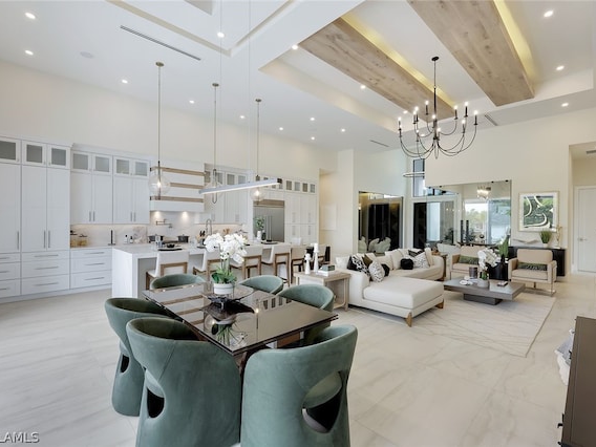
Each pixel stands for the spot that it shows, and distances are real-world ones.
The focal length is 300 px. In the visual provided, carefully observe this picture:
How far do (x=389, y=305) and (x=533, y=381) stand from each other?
1.80 metres

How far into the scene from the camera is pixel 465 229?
8978mm

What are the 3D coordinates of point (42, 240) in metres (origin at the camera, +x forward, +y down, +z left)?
(5.28, 0.31, 4.54)

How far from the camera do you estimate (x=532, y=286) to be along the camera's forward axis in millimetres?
6439

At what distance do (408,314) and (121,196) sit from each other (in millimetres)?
5944

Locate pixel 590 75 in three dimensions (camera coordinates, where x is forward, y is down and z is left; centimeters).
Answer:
(549, -278, -548)

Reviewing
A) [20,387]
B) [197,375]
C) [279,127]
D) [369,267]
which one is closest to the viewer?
[197,375]

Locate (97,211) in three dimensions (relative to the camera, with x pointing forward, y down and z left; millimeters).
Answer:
(5932, -244, 4018)

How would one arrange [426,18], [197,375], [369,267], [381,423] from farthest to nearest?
[369,267] → [426,18] → [381,423] → [197,375]

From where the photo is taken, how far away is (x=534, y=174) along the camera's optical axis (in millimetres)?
7416

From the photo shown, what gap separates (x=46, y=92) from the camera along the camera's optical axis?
210 inches

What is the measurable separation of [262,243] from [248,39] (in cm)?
401

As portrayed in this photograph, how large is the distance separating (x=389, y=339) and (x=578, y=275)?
7.66m

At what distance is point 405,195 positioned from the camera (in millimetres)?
12489

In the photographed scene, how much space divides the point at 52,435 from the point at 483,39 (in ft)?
21.0

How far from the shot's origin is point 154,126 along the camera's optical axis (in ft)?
21.5

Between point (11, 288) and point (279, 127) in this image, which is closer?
point (11, 288)

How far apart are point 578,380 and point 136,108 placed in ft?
24.7

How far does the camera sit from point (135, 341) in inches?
61.7

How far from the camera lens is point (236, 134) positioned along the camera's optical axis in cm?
788

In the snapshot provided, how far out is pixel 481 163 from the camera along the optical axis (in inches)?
326

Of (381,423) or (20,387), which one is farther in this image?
(20,387)

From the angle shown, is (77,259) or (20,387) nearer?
(20,387)
